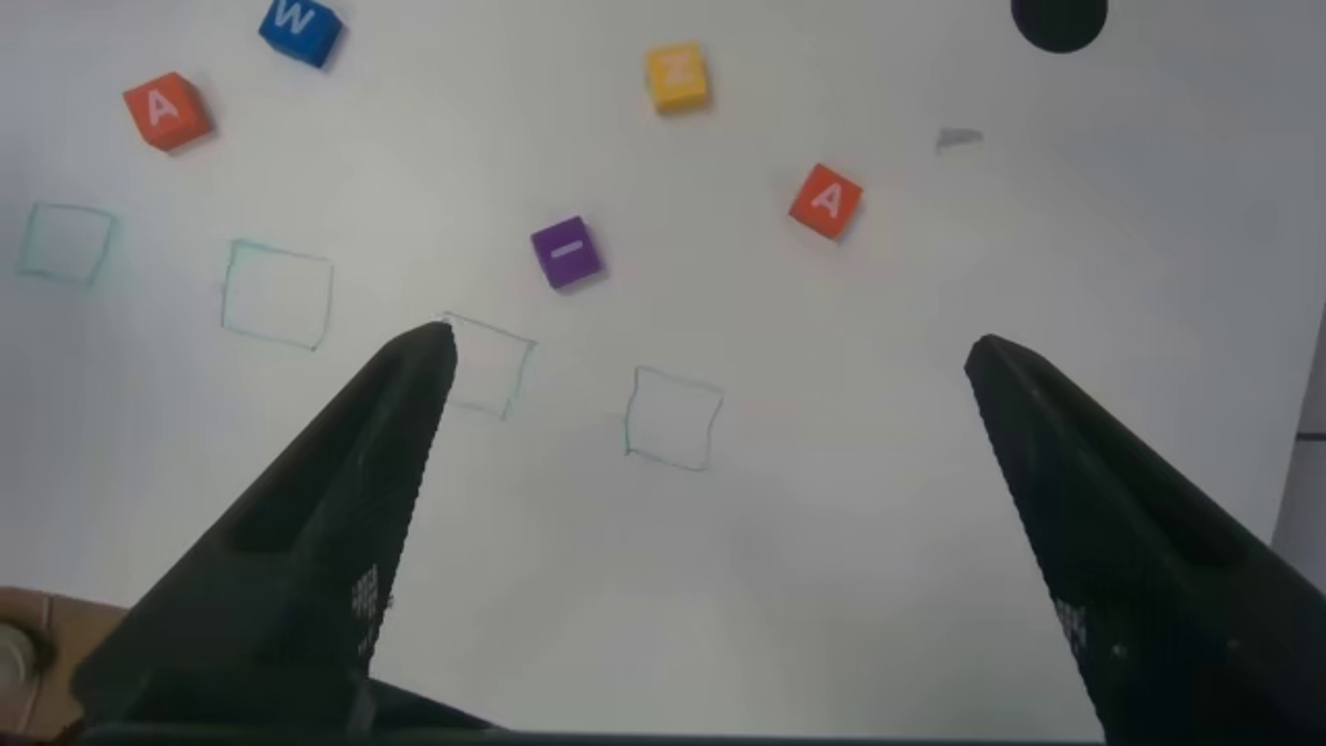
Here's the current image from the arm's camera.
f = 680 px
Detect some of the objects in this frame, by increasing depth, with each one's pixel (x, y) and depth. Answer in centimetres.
- red letter cube: [168, 112], 35.4 cm
- purple letter cube: [566, 253], 36.3 cm
- yellow letter cube: [676, 73], 36.8 cm
- red letter cube: [827, 199], 37.1 cm

